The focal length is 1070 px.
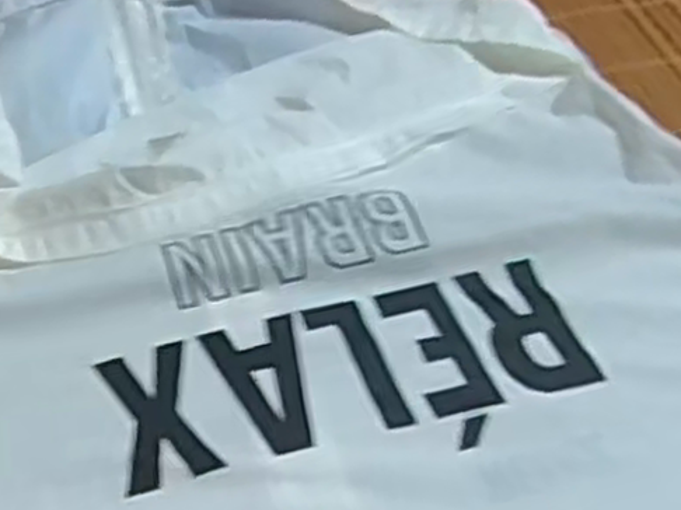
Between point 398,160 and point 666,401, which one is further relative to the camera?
point 398,160

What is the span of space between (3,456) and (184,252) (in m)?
0.15

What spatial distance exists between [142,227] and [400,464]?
0.20 metres

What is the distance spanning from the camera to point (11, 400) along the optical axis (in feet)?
1.75

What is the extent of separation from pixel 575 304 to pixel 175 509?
0.797 feet

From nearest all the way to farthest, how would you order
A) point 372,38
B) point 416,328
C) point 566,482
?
point 566,482, point 416,328, point 372,38

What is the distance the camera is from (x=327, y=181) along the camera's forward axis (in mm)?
627

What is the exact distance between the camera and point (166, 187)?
602 mm

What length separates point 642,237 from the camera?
2.069 ft

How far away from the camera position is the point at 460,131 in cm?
68.9

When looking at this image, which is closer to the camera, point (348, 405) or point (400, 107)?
point (348, 405)

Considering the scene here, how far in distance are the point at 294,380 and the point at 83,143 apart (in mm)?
216

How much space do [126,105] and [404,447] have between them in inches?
11.93

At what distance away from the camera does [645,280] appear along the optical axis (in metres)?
0.61

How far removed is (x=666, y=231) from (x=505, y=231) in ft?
0.30

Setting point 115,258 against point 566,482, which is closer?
point 566,482

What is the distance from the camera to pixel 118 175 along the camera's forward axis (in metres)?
0.59

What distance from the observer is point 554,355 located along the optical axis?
0.57 m

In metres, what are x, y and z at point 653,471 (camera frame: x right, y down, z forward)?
(0.141, 0.099, 0.517)

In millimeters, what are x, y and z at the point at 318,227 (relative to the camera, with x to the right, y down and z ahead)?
(-13, -15, 602)

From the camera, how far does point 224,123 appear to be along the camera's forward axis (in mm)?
658

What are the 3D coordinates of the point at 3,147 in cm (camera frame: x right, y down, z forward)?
(-19.8, -6.3, 61.2)

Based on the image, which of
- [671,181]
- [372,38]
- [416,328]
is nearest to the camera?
[416,328]
